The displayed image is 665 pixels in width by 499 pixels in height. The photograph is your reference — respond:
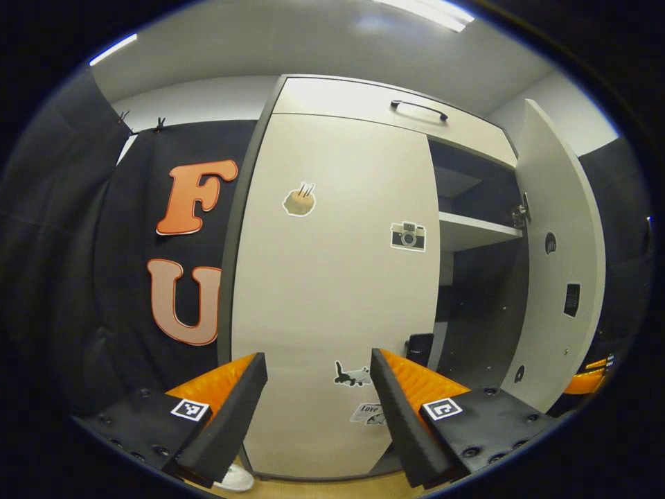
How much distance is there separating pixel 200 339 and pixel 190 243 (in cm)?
35.9

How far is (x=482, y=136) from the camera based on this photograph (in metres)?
0.326

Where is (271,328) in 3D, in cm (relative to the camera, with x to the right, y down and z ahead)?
(-6.9, 10.4, 23.3)

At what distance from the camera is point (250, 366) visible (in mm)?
117

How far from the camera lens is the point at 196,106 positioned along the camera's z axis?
0.779 metres

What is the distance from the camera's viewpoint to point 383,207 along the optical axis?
273mm

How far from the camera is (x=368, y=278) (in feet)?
0.837

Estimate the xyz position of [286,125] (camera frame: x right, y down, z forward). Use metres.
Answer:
(-0.067, -0.218, 0.285)

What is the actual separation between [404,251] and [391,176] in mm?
118

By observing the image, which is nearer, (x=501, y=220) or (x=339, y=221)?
(x=339, y=221)

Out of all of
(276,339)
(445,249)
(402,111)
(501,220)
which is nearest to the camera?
(276,339)

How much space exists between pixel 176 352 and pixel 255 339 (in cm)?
62.3

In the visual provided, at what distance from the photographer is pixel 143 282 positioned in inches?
21.88

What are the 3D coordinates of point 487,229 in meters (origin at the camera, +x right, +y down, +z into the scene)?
(0.289, -0.044, 0.338)

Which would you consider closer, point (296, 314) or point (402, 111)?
point (296, 314)

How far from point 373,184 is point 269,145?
0.160 m

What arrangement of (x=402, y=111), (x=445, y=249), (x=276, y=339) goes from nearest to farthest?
(x=276, y=339) < (x=402, y=111) < (x=445, y=249)

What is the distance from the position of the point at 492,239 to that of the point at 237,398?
1.704 feet

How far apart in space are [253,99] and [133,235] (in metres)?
0.922

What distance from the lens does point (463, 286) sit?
52.1 cm

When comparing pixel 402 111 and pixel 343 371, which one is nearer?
pixel 343 371

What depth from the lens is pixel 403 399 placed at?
3.07 inches

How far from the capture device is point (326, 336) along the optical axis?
238 mm
